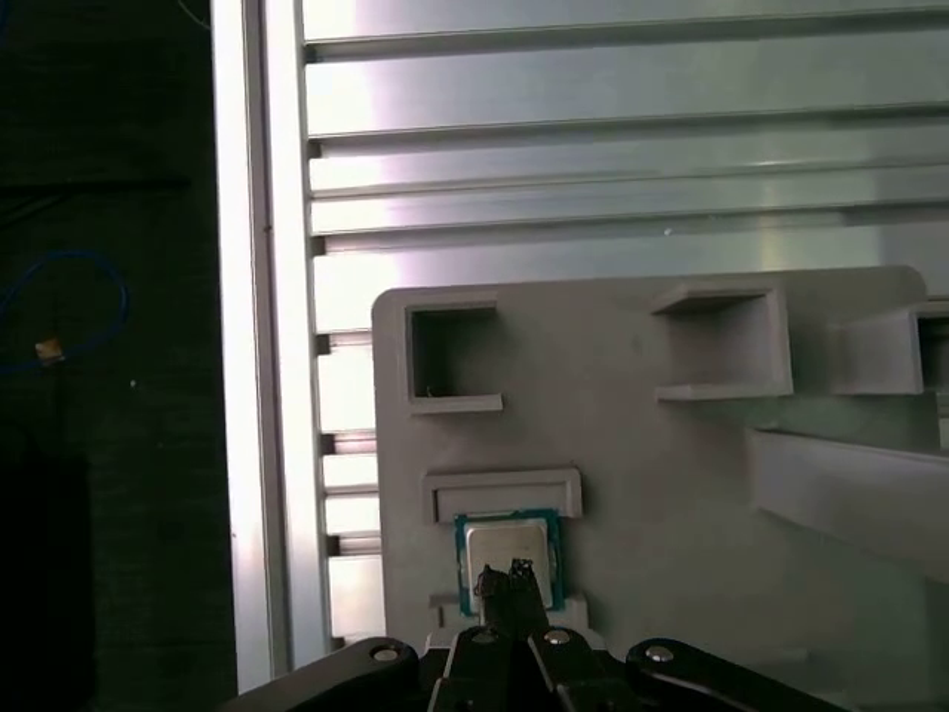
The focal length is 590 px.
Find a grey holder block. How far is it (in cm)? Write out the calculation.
Pixel: (476, 493)
Edge pixels: (422, 499), (581, 492)
Size in pixels = sqrt((581 - 422)^2 + (499 - 492)^2) = 159 px
Physical size ≈ 5.8 cm
Distance from the camera = focal length * physical size / size in pixels = 590 * 5.8 / 159 = 21.5 cm
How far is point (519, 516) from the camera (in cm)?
21.3
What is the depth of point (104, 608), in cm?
106.7
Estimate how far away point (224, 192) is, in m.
0.24
